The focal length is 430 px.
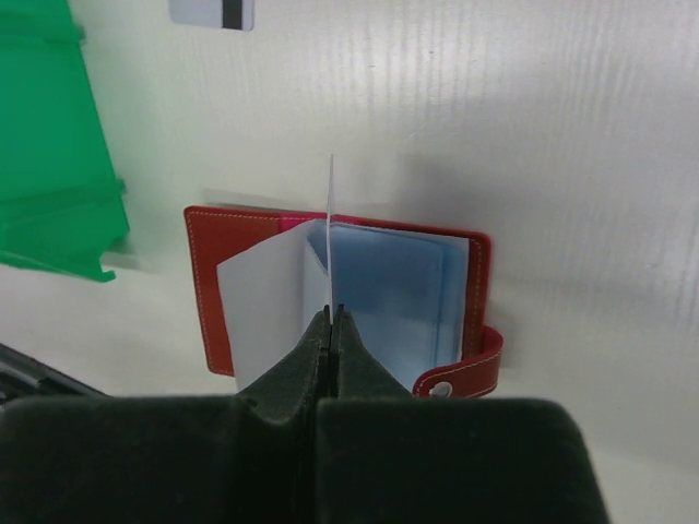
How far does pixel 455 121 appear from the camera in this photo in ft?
0.541

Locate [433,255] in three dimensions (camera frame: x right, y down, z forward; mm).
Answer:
(34, -4, 181)

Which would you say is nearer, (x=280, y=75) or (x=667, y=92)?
(x=667, y=92)

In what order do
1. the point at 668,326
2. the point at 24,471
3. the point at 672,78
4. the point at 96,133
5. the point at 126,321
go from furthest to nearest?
the point at 126,321 → the point at 96,133 → the point at 668,326 → the point at 672,78 → the point at 24,471

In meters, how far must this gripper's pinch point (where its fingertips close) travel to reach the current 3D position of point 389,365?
0.070

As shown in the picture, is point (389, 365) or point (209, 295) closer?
point (389, 365)

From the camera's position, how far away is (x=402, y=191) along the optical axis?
0.185 metres

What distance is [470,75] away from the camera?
157 mm

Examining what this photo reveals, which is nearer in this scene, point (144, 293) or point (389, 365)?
point (389, 365)

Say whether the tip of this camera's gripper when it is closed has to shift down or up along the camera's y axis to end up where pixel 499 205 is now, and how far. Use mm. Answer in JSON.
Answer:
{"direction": "up", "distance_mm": 43}

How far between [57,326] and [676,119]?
0.471m

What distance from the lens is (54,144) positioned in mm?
240

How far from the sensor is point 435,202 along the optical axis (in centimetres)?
18.0

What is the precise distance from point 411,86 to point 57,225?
212 millimetres

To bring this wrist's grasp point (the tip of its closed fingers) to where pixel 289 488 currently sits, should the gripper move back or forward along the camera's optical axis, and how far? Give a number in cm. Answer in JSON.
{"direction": "back", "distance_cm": 9.1}

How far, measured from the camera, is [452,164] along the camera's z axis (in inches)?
6.73

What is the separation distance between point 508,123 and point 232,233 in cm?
14.1

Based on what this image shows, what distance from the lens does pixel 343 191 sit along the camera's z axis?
20.0 cm

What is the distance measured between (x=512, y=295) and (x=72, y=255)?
0.810 feet

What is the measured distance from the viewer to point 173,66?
22.5 centimetres

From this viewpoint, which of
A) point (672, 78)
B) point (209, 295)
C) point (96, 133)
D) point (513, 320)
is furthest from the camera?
point (96, 133)

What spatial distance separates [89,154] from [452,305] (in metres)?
0.233

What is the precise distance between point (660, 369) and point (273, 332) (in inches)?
5.84

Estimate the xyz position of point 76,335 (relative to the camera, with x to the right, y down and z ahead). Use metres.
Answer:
(-0.248, 0.064, 0.381)

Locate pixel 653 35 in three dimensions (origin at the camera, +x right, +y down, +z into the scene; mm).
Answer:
(92, -70, 129)

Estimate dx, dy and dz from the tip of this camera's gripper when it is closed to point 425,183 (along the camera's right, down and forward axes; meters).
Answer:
(0.036, -0.053, 0.030)

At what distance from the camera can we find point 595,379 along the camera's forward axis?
17.1 centimetres
